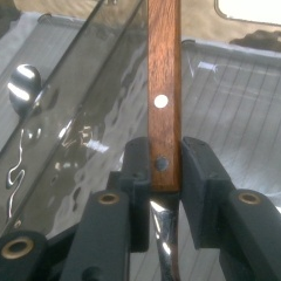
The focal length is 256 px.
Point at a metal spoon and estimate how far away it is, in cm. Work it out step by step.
Position in the image: (23, 88)
Endpoints: (13, 104), (34, 67)
Size in pixels = √((34 - 13)² + (104 - 67)²) = 43 px
Physical size ≈ 4.2 cm
Depth = focal length × physical size / size in pixels = 256 × 4.2 / 43 = 25.0 cm
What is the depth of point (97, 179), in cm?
17.2
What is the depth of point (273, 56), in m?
0.203
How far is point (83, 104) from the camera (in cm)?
14.0
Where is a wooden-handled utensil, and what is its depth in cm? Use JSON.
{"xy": [164, 76], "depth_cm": 9.1}
